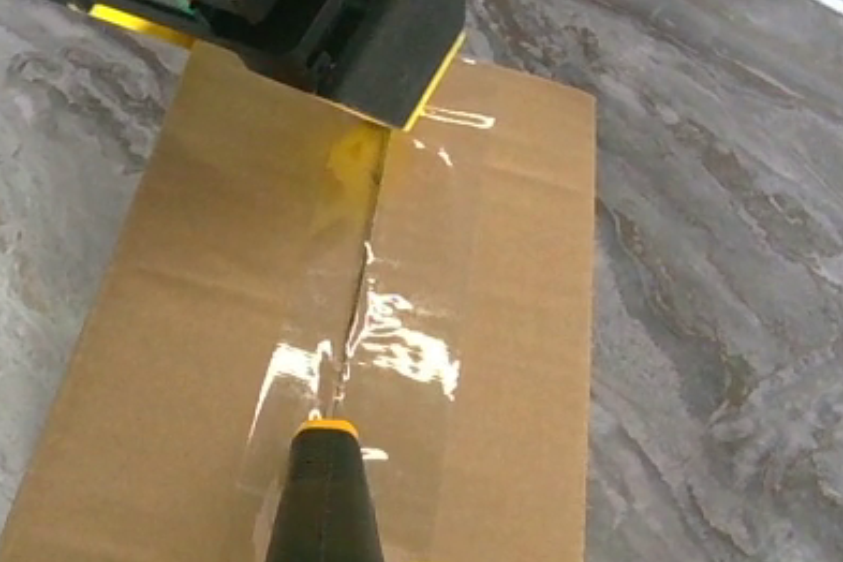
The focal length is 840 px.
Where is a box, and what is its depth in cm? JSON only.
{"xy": [318, 262], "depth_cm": 21.8}
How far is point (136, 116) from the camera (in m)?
0.45
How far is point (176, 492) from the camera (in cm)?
18.7
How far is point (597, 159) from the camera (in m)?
0.49
